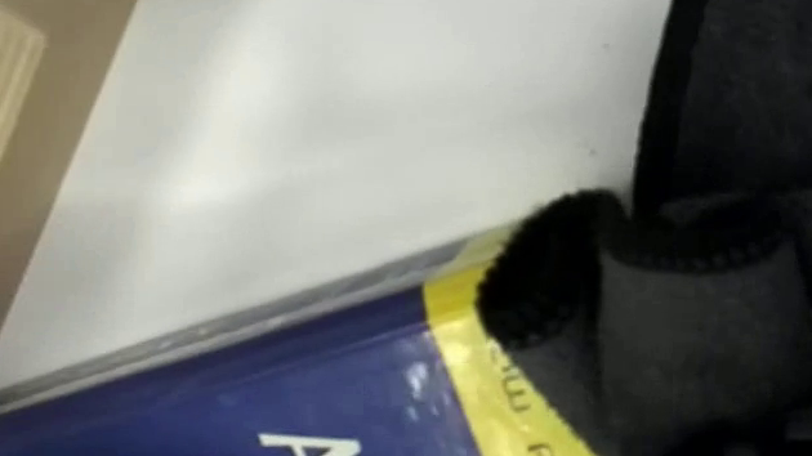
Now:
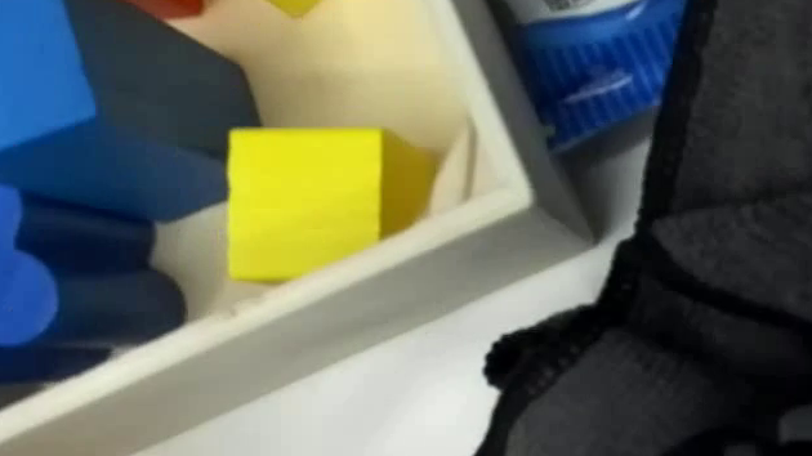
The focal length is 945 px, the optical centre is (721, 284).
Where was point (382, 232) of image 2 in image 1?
out of view
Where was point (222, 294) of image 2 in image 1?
out of view
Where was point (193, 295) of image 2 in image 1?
out of view
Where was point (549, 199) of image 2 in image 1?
out of view
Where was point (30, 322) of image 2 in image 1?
out of view
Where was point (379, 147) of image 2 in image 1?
out of view
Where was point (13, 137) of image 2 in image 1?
out of view
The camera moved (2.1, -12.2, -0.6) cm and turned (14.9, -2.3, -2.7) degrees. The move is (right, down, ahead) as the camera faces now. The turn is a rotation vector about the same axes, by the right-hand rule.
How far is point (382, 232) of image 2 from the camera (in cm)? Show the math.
Match in image 1: out of view, so can't triangulate
Depth ≈ 18.2 cm
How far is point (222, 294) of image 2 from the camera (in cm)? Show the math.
Match in image 1: out of view, so can't triangulate
Depth ≈ 21.0 cm
